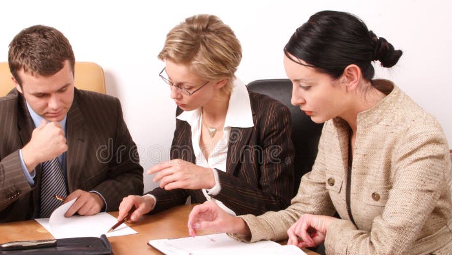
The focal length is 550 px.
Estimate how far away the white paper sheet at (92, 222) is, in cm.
168.4
